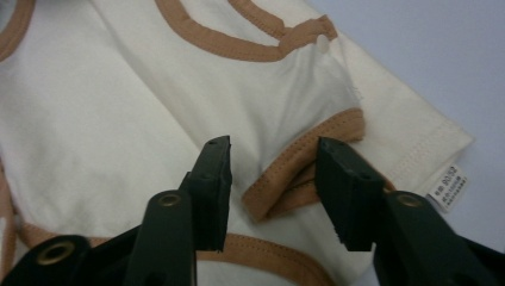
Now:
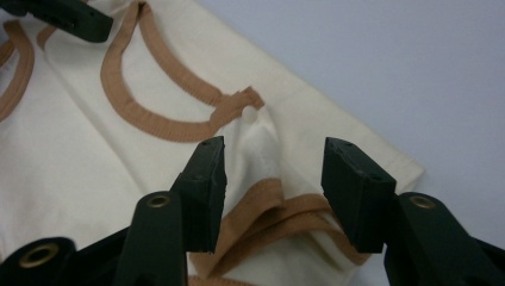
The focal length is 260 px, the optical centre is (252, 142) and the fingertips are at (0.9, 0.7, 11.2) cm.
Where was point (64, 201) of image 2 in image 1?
[80, 148]
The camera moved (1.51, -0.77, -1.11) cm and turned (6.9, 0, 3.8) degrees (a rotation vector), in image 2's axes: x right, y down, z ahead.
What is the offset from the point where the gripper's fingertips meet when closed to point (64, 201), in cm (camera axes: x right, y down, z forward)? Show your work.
In image 1: (80, 148)
Lens distortion: small
Without the rotation = (80, 148) rotated by (-6.9, 0, -3.8) degrees = (80, 191)
Shift in x = 80 - 64 = 16 px
Pixels from centre = 80 - 252 = -172 px
Depth = (focal length * move right - pixels from centre * move ahead) / shift = (260 * 1.51 - (-172) * (-1.11)) / 16 = (392.6 - 190.92) / 16 = 201.68 / 16 = 12.6 cm
Right of the camera = (x - centre x) * depth / focal length = (64 - 252) * 12.6 / 260 = -9.1 cm
Down from the camera = (y - centre y) * depth / focal length = (201 - 142) * 12.6 / 260 = 2.9 cm
Offset = (right, down, depth) - fingertips = (-9.1, 2.9, 12.6) - (0.9, 0.7, 11.2) = (-10.0, 2.2, 1.4) cm
Between the fingers? no
